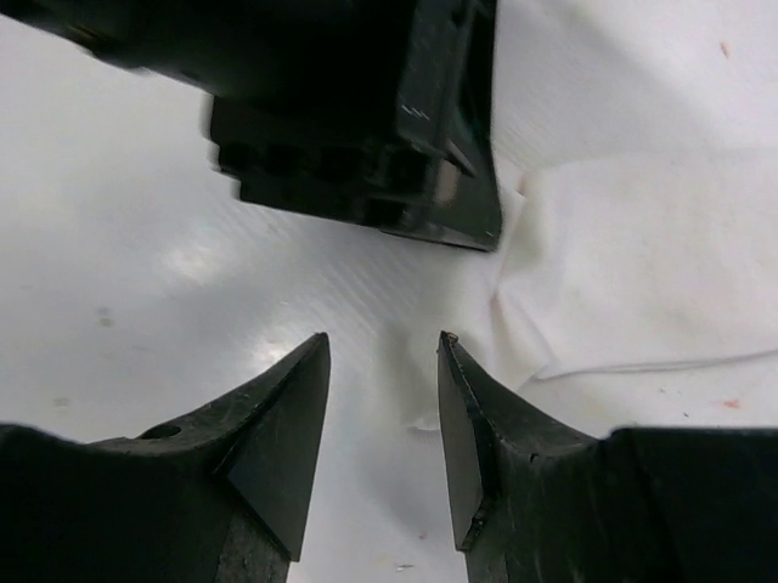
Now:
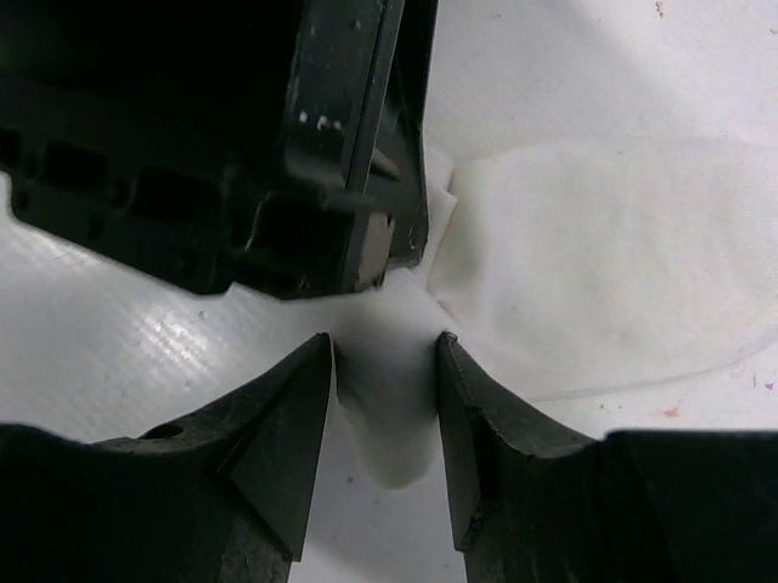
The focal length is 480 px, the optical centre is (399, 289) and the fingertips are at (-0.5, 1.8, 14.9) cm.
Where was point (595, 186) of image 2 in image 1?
[649, 189]
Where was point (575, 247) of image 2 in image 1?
[631, 240]
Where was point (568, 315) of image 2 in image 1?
[625, 299]
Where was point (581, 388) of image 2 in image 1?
[639, 365]
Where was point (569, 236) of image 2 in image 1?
[626, 231]
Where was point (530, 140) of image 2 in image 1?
[592, 153]
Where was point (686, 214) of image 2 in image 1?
[736, 212]
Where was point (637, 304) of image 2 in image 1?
[691, 291]
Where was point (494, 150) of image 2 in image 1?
[559, 161]
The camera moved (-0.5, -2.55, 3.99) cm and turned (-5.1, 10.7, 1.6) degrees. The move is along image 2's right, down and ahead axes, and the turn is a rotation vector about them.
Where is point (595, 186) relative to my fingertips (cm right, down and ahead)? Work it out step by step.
Same point in image 1: (649, 189)
Lens distortion: small
With the camera's turn undone = (649, 189) rotated by (5.1, -10.7, -1.6) degrees = (545, 147)
Disparity in x = 545 - 595 = -50 px
Pixels from centre = 545 - 399 = 146 px
Depth = (focal length × move right - pixels from centre × move ahead) / disparity = (480 × (-0.5) - 146 × 3.99) / (-50) = (-240 - 582.54) / (-50) = -822.54 / (-50) = 16.5 cm
Right of the camera = (x - centre x) × depth / focal length = (595 - 399) × 16.5 / 480 = 6.7 cm
Down from the camera = (y - centre y) × depth / focal length = (186 - 289) × 16.5 / 480 = -3.5 cm
Offset = (right, down, depth) - fingertips = (6.7, -3.5, 16.5) - (-0.5, 1.8, 14.9) = (7.2, -5.3, 1.6) cm
If I closed now, would that point be between the fingertips? no
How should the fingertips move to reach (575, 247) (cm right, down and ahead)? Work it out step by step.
Same point in image 1: (631, 240)
Lens distortion: small
With the camera's turn undone = (631, 240) rotated by (5.1, -10.7, -1.6) degrees = (529, 196)
Disparity in y = 196 - 247 = -51 px
Pixels from centre = 196 - 289 = -93 px
Depth = (focal length × move down - pixels from centre × move ahead) / disparity = (480 × (-2.55) - (-93) × 3.99) / (-51) = (-1224 - (-371.07)) / (-51) = -852.93 / (-51) = 16.7 cm
Right of the camera = (x - centre x) × depth / focal length = (575 - 399) × 16.7 / 480 = 6.1 cm
Down from the camera = (y - centre y) × depth / focal length = (247 - 289) × 16.7 / 480 = -1.5 cm
Offset = (right, down, depth) - fingertips = (6.1, -1.5, 16.7) - (-0.5, 1.8, 14.9) = (6.6, -3.3, 1.8) cm
If I closed now, would that point be between the fingertips? no
